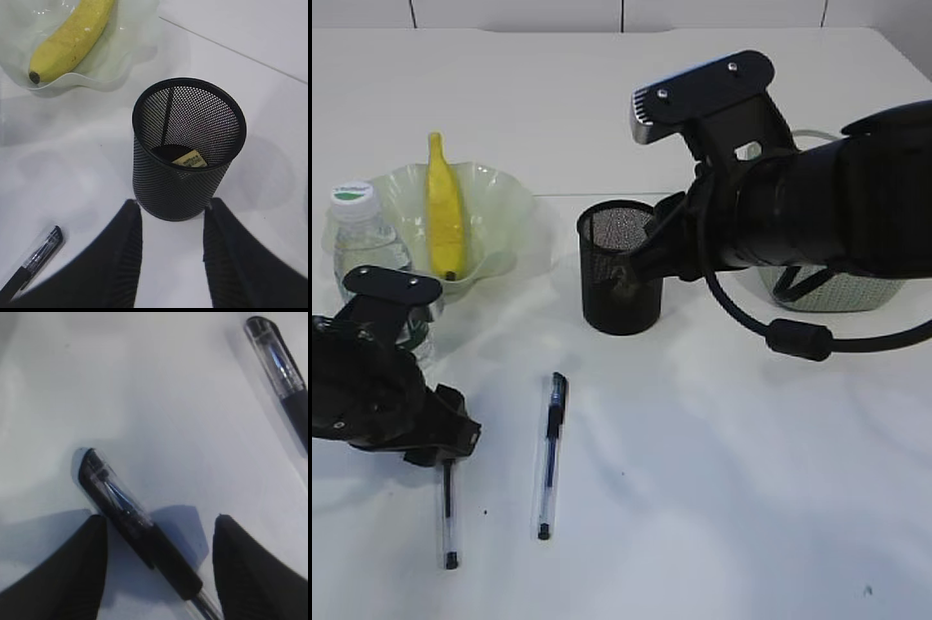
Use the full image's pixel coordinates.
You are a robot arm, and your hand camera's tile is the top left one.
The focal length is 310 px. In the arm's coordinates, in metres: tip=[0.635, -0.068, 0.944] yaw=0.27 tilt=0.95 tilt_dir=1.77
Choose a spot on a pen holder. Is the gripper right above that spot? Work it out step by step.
Pen holder: at (187, 147)
Going straight down, the gripper lands at: (152, 270)
Offset right in the image ≈ 0.034 m
Offset up in the image ≈ 0.115 m
Image right, in the arm's axes = (cos(yaw), sin(yaw)) = (cos(0.27), sin(0.27)) = (0.964, 0.267)
Image up, in the arm's axes = (-sin(yaw), cos(yaw)) = (-0.267, 0.964)
Move = offset right × image right + offset up × image up = 0.034 × (0.964, 0.267) + 0.115 × (-0.267, 0.964) = (0.002, 0.120) m
Goal = tip + move = (0.635, -0.068) + (0.002, 0.120) = (0.637, 0.052) m
Distance to move = √(0.002² + 0.120²) = 0.120 m
Lined up (within 0.02 m)? 0.120 ≥ 0.02, so no
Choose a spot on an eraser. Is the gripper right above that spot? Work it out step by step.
Eraser: at (191, 161)
Going straight down, the gripper lands at: (152, 270)
Offset right in the image ≈ 0.036 m
Offset up in the image ≈ 0.096 m
Image right, in the arm's axes = (cos(yaw), sin(yaw)) = (cos(0.27), sin(0.27)) = (0.964, 0.267)
Image up, in the arm's axes = (-sin(yaw), cos(yaw)) = (-0.267, 0.964)
Move = offset right × image right + offset up × image up = 0.036 × (0.964, 0.267) + 0.096 × (-0.267, 0.964) = (0.009, 0.102) m
Goal = tip + move = (0.635, -0.068) + (0.009, 0.102) = (0.644, 0.034) m
Distance to move = √(0.009² + 0.102²) = 0.102 m
Lined up (within 0.02 m)? 0.102 ≥ 0.02, so no
